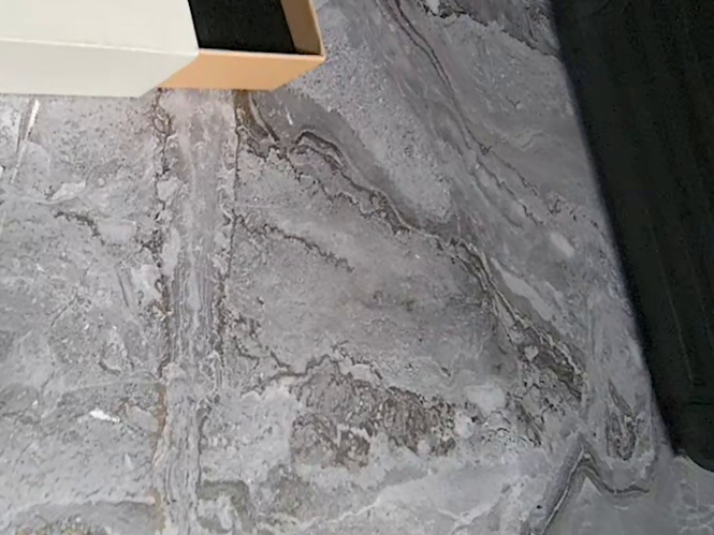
Q: Compared with the spot at [177, 50], is the spot at [329, 239] closer to the camera?
A: No.
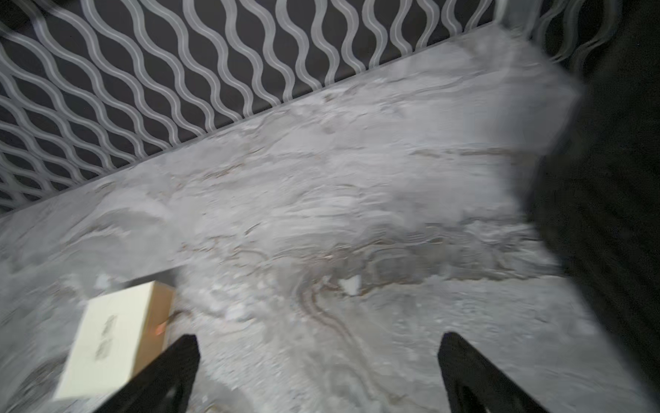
Q: Compared with the spot at [267, 22], is the spot at [266, 244] closer to the camera?
A: Yes.
